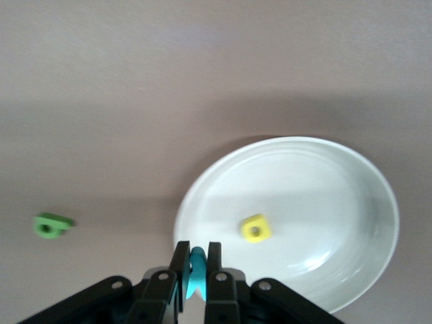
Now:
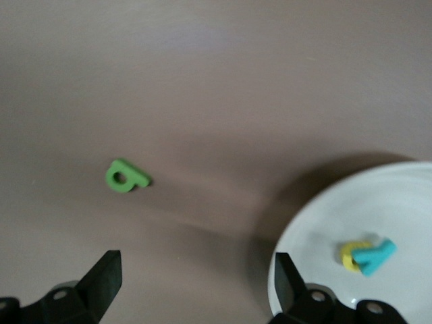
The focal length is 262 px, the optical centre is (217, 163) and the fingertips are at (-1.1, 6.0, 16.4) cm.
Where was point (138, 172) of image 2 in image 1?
[59, 219]
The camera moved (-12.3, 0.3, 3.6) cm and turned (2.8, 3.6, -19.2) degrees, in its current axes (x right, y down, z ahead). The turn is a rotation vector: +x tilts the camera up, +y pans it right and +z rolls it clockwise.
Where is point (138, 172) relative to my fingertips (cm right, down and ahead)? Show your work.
Same point in image 1: (59, 219)
Lens distortion: small
Corrected for the turn = (59, 219) rotated by (-2.8, -3.6, 19.2) degrees = (22, 174)
Shift in x = 22 - 138 = -116 px
Pixels from centre = 22 - 217 = -195 px
Depth = (focal length × move right - pixels from centre × move ahead) / shift = (262 × (-12.3) - (-195) × 3.6) / (-116) = (-3222.6 - (-702)) / (-116) = -2520.6 / (-116) = 21.7 cm
Right of the camera = (x - centre x) × depth / focal length = (138 - 217) × 21.7 / 262 = -6.5 cm
Down from the camera = (y - centre y) × depth / focal length = (172 - 163) × 21.7 / 262 = 0.7 cm
Offset = (right, down, depth) - fingertips = (-6.5, 0.7, 21.7) - (-1.1, 6.0, 16.4) = (-5.4, -5.3, 5.3) cm
Is that point where the fingertips would close? no
